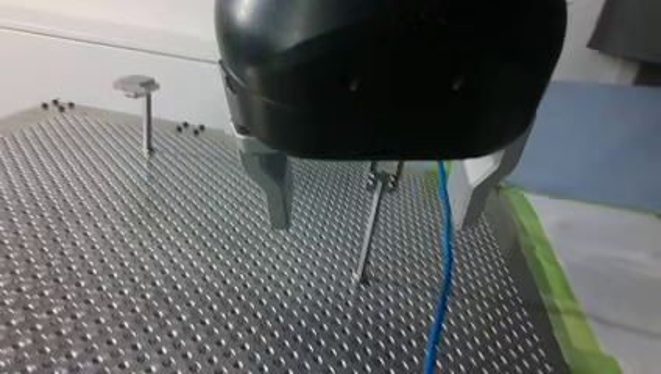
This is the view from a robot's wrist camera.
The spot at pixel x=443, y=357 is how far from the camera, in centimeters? 41.0cm
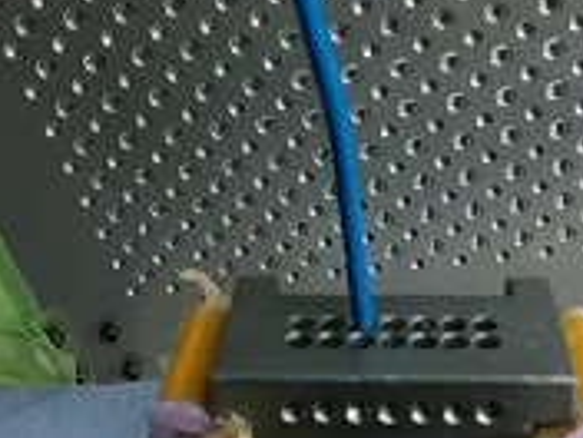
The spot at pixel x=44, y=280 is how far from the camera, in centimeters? 49.6cm
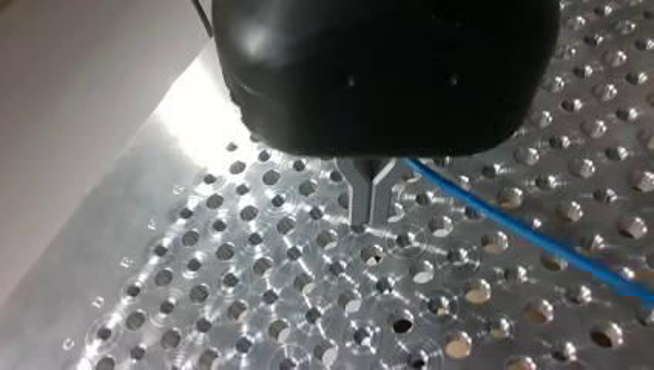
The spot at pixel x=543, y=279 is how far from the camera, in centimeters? 16.0cm
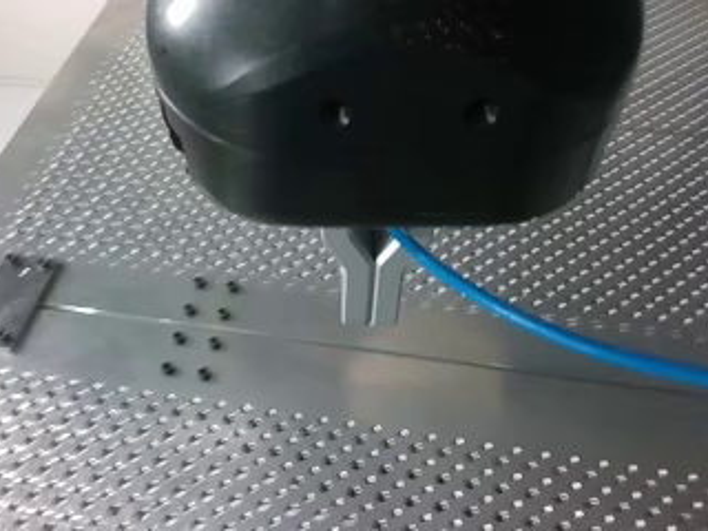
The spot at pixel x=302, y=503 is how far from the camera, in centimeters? 45.7cm
